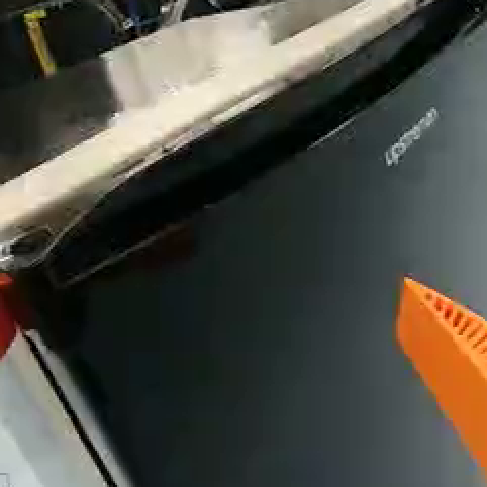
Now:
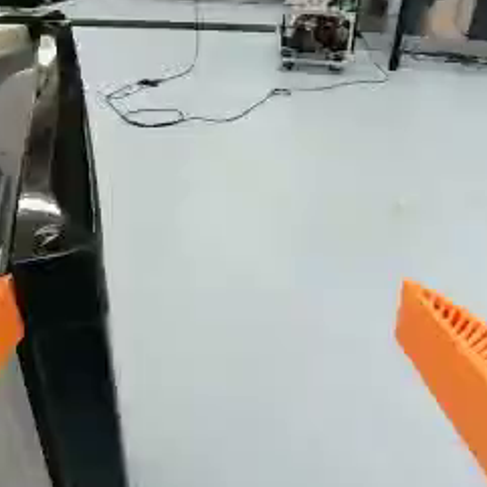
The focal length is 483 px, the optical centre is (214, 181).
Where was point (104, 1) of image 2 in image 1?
hidden
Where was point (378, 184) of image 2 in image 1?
out of view
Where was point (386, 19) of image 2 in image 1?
out of view
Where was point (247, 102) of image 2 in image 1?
out of view
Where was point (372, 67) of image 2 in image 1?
out of view
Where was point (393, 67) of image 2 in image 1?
out of view
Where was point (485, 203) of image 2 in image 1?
out of view
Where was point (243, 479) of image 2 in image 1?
out of view
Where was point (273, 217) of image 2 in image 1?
out of view
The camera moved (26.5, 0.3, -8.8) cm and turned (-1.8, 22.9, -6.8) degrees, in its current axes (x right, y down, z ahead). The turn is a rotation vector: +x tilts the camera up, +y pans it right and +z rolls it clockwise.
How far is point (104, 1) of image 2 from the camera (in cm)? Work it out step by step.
Match in image 1: hidden, so can't triangulate
Estimated depth: about 626.3 cm
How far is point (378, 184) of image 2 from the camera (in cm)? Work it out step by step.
Match in image 1: out of view, so can't triangulate
Estimated depth: about 199.5 cm
